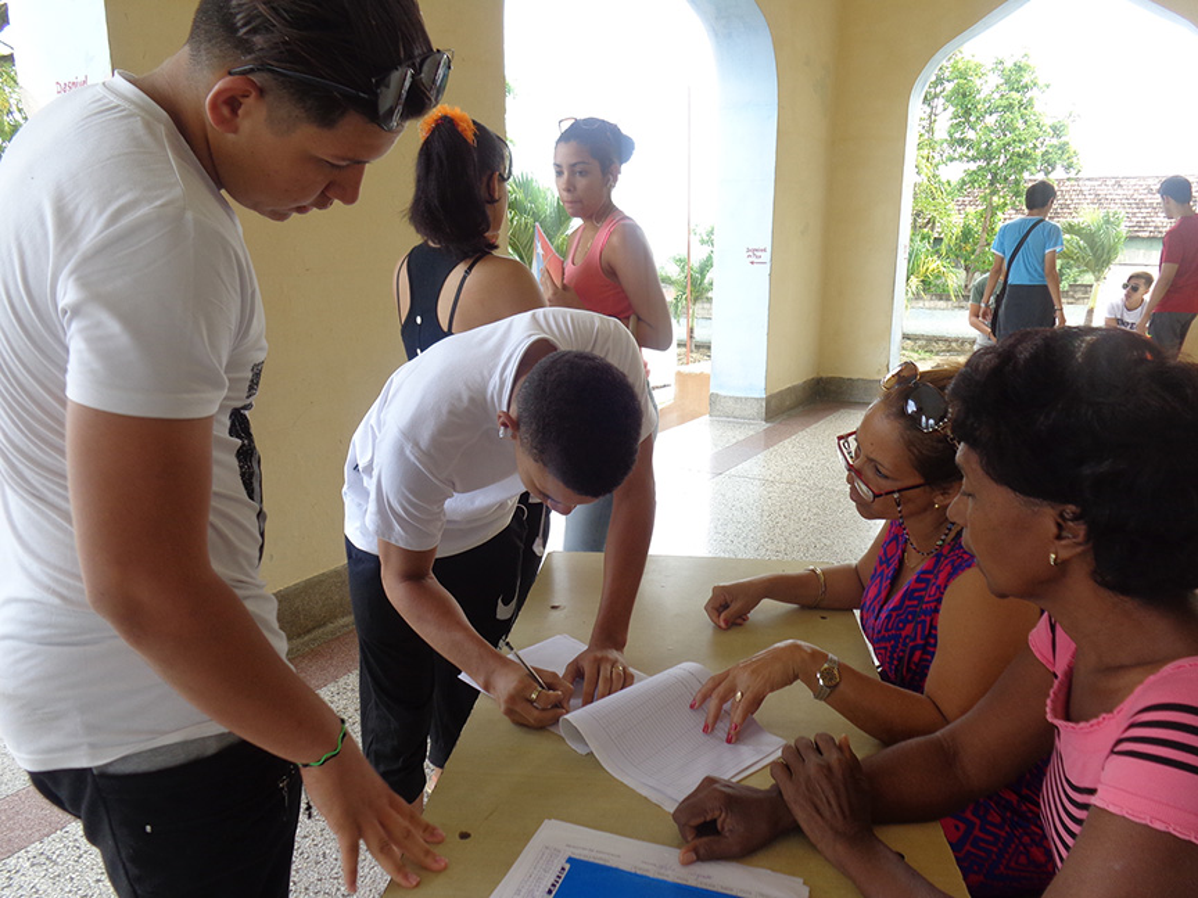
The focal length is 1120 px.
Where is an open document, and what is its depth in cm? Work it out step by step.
Location: (656, 731)
Opposite edges: (467, 678), (756, 769)
Apparent size = sqrt((756 - 467)^2 + (769 - 678)^2) = 303 px
Real size: about 35.4 cm
Distance = focal length * real size / apparent size = 1120 * 35.4 / 303 = 130.9 cm
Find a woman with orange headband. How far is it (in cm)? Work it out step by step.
Location: (429, 316)
Opposite edges: (418, 798), (467, 117)
Apparent size = sqrt((467 - 418)^2 + (798 - 117)^2) = 683 px
Real size: about 117.5 cm
Distance = focal length * real size / apparent size = 1120 * 117.5 / 683 = 192.7 cm
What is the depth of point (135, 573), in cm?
92.6
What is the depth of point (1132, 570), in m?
1.073
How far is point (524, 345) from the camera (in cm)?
145.0
